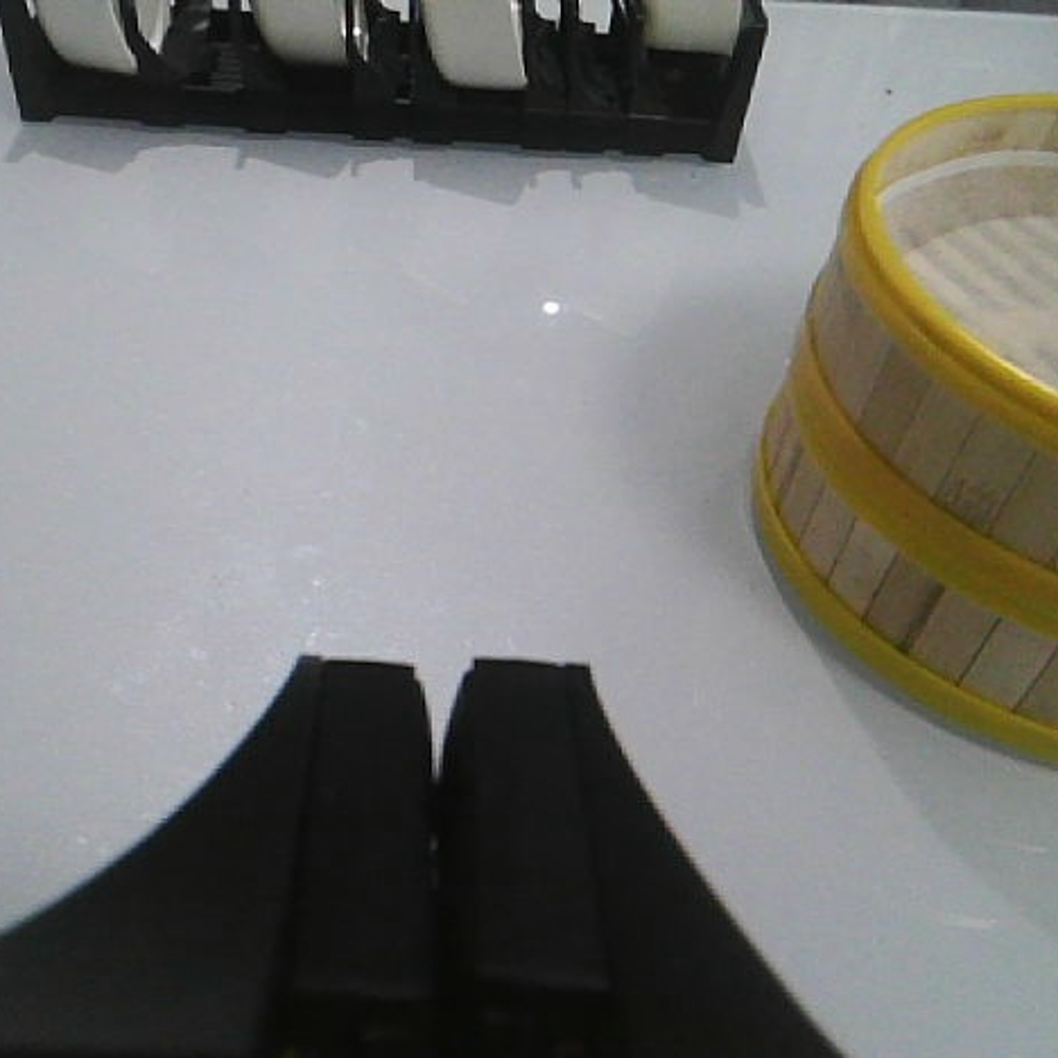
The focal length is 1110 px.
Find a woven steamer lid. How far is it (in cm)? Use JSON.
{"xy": [959, 473], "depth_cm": 33.0}
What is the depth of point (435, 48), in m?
0.595
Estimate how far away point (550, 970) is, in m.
0.075
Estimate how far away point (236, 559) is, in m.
0.414
